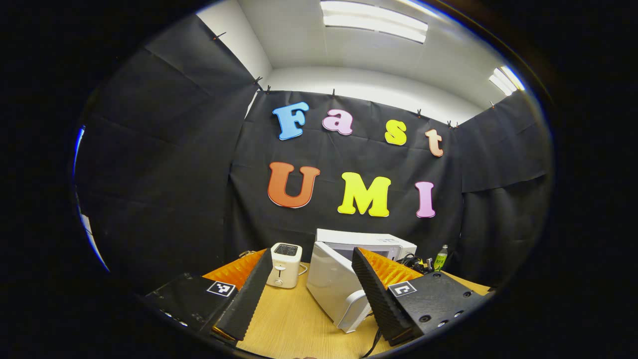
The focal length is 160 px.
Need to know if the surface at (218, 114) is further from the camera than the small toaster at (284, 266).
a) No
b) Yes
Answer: b)
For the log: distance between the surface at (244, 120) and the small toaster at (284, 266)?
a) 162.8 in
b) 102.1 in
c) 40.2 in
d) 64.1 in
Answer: c)
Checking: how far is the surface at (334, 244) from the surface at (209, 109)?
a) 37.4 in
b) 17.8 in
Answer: a)
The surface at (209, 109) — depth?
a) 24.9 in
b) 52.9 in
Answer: a)
